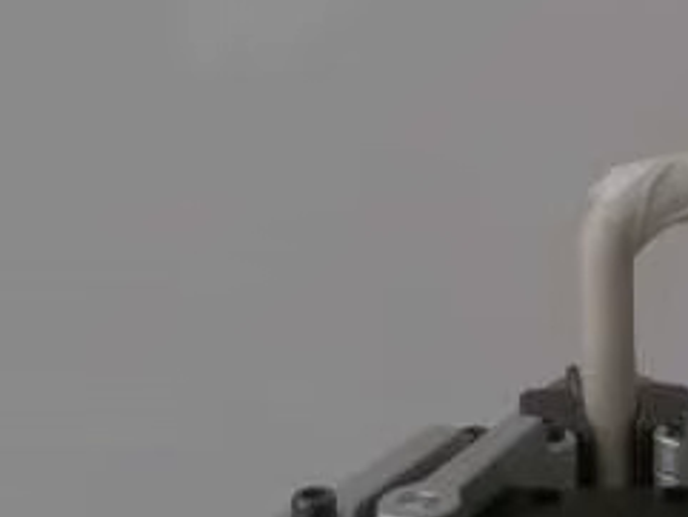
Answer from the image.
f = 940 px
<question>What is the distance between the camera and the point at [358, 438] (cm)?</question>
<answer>45.3 centimetres</answer>
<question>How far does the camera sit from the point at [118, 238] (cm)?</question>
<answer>45.7 centimetres</answer>
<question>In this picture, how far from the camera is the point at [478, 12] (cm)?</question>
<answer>43.5 centimetres</answer>
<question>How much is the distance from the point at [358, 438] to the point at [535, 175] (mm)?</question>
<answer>147 millimetres</answer>
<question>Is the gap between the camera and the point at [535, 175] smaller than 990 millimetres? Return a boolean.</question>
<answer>true</answer>
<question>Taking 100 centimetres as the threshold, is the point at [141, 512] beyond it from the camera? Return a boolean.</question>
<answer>false</answer>
